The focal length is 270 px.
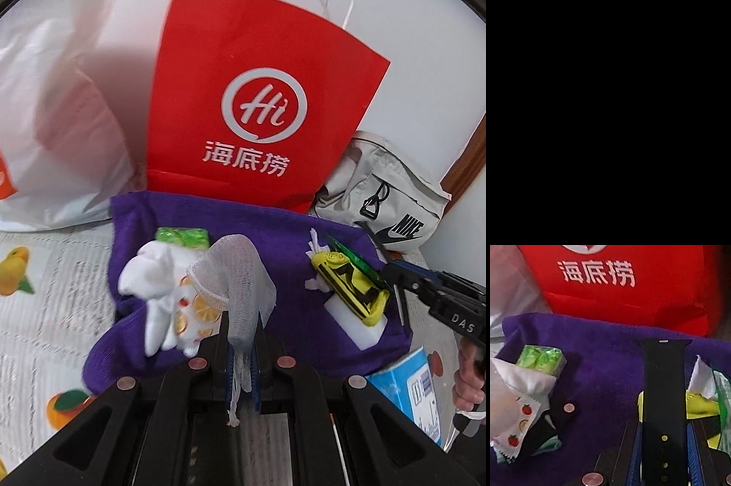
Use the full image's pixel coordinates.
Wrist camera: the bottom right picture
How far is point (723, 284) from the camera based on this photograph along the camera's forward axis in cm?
24.6

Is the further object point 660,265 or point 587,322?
point 587,322

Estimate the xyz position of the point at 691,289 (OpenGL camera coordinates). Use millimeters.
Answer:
(69, 66, -221)

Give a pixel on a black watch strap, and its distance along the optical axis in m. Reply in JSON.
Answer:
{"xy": [664, 412], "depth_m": 0.123}

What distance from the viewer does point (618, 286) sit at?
10.22 inches

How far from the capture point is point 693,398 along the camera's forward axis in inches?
7.48

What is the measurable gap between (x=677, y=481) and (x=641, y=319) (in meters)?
0.198

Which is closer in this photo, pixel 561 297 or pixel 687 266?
pixel 687 266

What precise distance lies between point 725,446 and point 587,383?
0.554 feet

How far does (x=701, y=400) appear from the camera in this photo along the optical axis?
0.189m

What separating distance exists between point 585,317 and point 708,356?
0.161m

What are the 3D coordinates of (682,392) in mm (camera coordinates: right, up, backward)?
(35, -13, -128)

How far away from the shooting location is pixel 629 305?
27.2 cm

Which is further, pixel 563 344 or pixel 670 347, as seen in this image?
pixel 563 344

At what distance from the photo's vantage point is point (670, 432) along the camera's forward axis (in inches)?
4.63

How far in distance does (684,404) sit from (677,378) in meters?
0.015

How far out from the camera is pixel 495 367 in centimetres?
25.8

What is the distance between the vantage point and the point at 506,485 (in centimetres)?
23.2
